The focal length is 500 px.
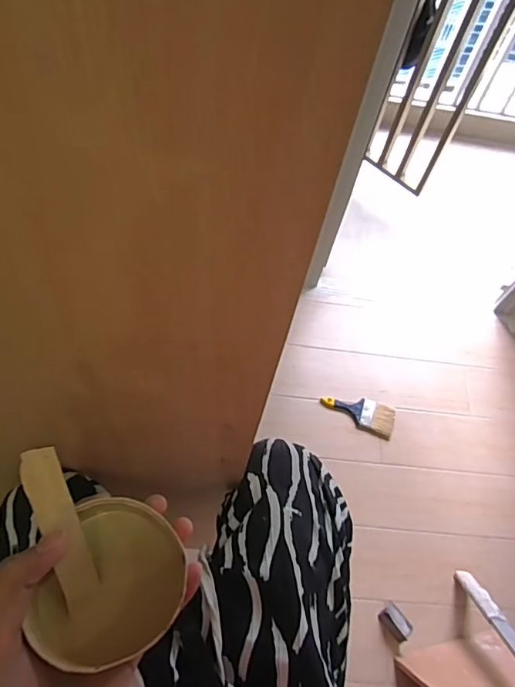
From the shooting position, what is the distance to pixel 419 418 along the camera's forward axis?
1552 mm

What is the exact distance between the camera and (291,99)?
0.587ft

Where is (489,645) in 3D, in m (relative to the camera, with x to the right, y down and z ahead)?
(0.586, 0.764, 1.217)

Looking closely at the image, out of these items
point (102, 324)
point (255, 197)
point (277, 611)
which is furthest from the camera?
point (277, 611)

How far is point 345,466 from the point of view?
1.441 metres

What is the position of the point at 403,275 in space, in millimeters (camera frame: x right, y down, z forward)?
(601, -279, 2036)

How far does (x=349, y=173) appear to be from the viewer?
137.1cm

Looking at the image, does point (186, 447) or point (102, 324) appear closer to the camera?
point (102, 324)

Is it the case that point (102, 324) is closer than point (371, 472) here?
Yes

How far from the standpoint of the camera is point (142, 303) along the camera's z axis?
0.294 m

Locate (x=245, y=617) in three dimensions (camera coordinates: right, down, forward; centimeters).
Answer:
(-1.3, 29.7, 53.1)

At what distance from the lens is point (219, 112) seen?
0.608 feet

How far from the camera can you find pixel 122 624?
0.944 feet

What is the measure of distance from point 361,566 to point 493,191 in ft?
4.442

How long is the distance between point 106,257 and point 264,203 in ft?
0.303

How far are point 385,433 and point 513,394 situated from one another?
0.451 meters

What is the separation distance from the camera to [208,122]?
0.620 feet

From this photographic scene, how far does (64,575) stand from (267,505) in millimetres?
349

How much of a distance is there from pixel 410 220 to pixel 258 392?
176.0cm

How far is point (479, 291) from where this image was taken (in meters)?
1.925

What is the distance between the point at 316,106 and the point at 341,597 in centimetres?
53.8

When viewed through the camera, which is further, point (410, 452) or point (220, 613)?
point (410, 452)

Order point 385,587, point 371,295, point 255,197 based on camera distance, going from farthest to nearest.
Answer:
point 371,295
point 385,587
point 255,197
